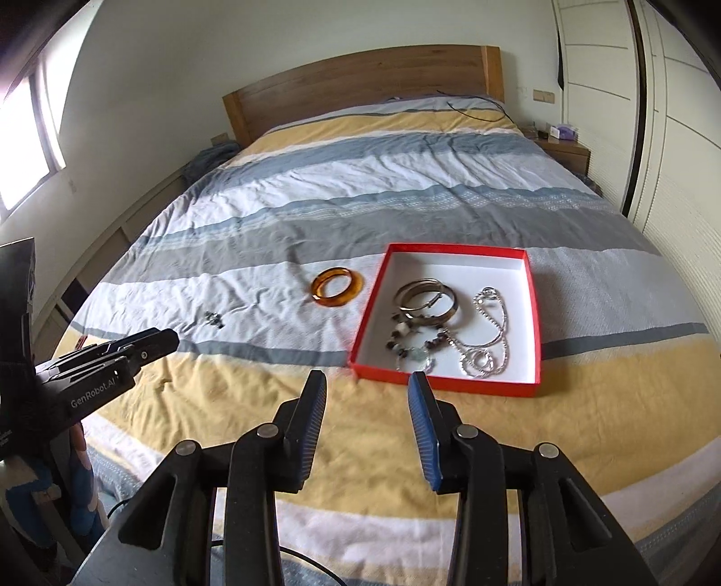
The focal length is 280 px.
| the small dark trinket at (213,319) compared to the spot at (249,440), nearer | spot at (249,440) |
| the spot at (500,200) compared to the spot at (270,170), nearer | spot at (500,200) |
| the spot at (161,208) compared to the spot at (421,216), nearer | spot at (421,216) |
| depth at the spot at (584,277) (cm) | 32.6 |
